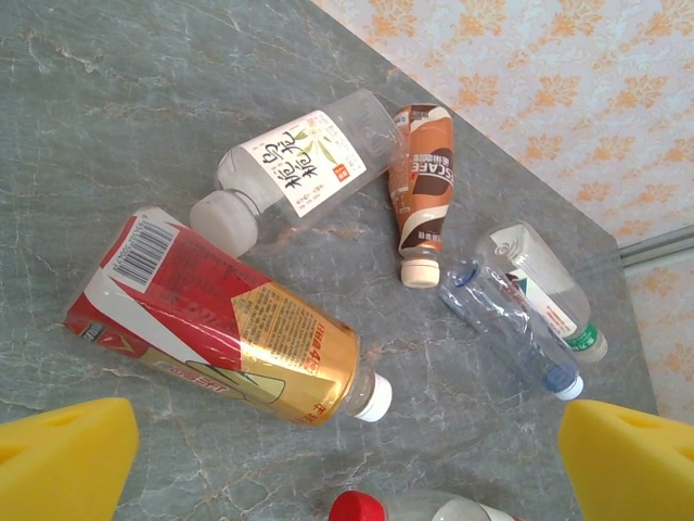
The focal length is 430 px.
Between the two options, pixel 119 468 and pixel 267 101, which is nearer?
pixel 119 468

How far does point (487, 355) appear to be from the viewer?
0.42m

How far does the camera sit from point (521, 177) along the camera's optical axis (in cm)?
60.2

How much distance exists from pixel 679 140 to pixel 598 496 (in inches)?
25.80

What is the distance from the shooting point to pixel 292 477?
259mm

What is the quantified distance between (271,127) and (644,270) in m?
0.75

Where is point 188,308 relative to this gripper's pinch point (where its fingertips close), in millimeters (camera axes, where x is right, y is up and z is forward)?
(-69, 14, 94)

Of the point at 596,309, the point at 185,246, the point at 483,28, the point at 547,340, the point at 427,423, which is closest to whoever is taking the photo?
the point at 185,246

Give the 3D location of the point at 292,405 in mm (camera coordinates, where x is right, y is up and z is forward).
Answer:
(-26, -75, 222)

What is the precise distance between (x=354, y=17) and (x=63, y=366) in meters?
0.43

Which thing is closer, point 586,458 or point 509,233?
point 586,458

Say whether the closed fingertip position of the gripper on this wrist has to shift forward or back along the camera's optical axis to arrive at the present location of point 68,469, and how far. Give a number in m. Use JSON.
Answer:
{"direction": "back", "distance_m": 0.021}

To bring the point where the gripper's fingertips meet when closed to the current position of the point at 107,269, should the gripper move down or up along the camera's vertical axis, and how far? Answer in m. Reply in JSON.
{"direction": "up", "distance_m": 0.031}

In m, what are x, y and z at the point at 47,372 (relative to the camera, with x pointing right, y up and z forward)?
(-0.141, -0.053, 0.203)

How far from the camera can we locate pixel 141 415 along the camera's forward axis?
8.71 inches

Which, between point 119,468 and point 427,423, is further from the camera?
point 427,423

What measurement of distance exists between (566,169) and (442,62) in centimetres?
27.0

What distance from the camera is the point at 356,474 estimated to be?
0.29m

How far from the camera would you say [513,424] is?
0.41m

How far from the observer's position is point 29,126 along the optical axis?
0.23 meters

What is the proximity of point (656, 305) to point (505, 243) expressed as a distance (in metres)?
0.51

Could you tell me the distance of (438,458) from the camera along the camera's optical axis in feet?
1.10

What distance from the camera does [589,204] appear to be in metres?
0.69

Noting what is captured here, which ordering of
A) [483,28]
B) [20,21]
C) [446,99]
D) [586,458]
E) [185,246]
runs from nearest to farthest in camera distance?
[586,458]
[185,246]
[20,21]
[483,28]
[446,99]

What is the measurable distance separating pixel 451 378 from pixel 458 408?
0.03m

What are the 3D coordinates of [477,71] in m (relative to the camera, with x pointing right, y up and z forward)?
(0.160, 0.224, 0.499)

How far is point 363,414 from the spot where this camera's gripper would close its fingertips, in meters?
0.17
